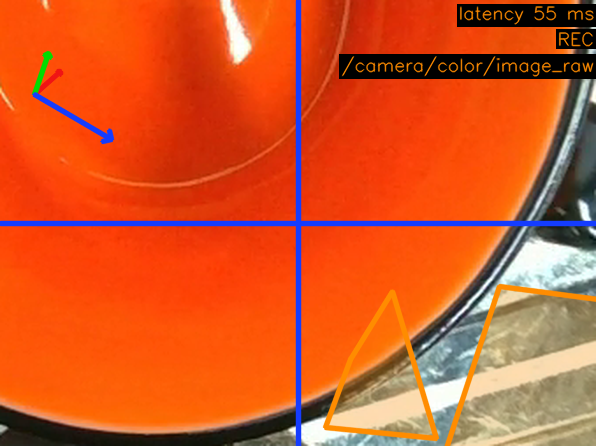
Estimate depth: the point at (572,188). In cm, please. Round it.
12 cm.
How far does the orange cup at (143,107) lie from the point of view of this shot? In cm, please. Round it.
15 cm.
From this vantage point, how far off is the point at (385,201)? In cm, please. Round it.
11 cm.
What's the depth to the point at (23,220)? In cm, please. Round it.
12 cm.
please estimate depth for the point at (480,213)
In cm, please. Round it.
10 cm.
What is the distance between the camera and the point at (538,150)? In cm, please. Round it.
9 cm.
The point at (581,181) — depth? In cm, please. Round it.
12 cm.
